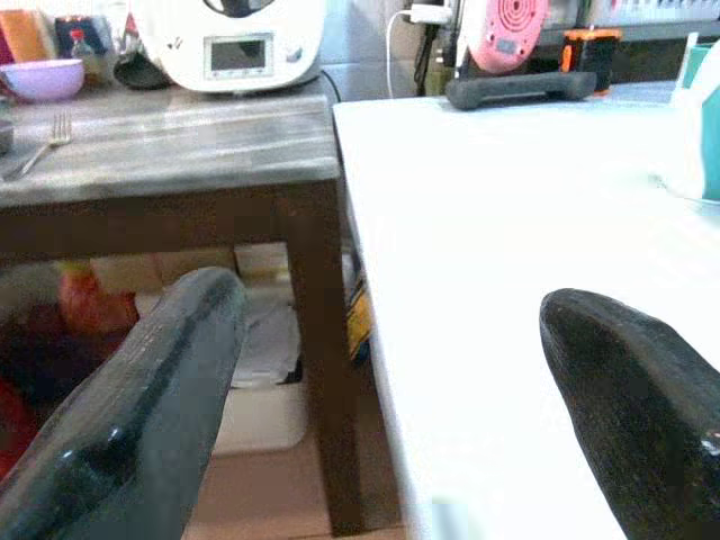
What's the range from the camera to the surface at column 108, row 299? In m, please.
1.058
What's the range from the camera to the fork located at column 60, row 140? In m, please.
0.563
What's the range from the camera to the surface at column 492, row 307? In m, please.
0.213
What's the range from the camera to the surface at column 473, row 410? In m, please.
0.162
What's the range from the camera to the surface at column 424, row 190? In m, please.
0.352
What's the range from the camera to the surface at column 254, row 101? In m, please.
0.730
